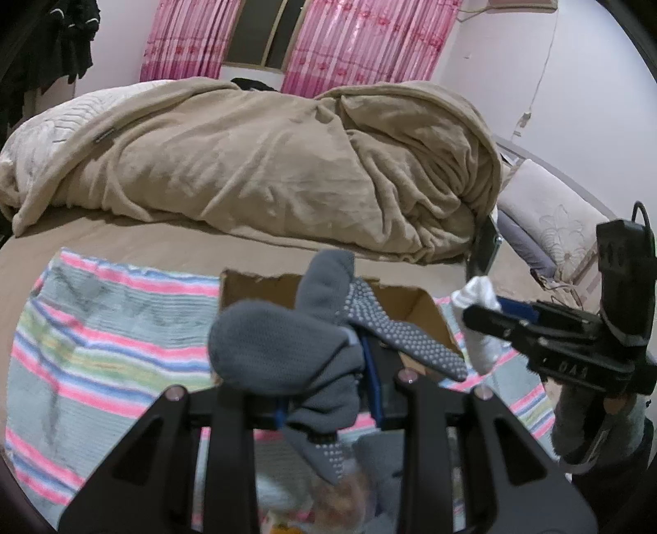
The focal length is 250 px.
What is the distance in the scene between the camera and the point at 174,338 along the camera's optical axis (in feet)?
0.79

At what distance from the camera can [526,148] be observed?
1.30 meters

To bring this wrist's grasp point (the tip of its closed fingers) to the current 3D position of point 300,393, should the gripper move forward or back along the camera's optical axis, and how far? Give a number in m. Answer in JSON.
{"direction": "back", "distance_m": 0.053}

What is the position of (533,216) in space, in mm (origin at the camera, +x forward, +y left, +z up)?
(1000, -1118, 265)

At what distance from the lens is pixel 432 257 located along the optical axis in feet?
1.91

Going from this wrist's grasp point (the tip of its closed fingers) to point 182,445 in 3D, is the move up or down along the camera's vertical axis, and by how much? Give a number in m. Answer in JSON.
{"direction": "down", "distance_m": 0.017}

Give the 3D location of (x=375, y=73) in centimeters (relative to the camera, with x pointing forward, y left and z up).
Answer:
(216.8, -54.9, 213.1)

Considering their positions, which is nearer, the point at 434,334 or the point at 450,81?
the point at 434,334

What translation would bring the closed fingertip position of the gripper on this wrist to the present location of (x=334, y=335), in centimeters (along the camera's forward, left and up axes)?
(-4.9, -0.3, 1.1)

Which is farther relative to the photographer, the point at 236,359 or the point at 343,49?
the point at 343,49

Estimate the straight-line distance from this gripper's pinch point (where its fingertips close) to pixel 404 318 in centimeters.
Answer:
24.5

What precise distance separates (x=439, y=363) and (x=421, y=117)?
1.596ft

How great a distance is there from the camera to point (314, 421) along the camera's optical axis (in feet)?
0.25

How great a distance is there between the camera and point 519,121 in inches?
51.73

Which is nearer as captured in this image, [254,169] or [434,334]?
[434,334]

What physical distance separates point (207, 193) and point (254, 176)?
0.08 meters

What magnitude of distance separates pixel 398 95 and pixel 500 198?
1245 millimetres

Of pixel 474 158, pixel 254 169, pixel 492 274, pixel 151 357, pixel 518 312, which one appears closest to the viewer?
pixel 518 312

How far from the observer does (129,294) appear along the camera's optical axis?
23.7 centimetres

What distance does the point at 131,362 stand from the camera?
18.5cm

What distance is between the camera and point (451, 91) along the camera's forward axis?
38.6 cm

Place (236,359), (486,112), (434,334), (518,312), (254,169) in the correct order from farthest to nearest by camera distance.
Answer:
(486,112), (254,169), (434,334), (518,312), (236,359)

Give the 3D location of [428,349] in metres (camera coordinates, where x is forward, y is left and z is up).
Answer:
(0.102, -0.046, -0.038)

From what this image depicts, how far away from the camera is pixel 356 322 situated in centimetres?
10.5

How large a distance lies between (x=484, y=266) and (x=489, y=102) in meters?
2.15

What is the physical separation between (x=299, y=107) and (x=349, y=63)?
2.33m

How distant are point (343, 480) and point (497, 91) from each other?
2672mm
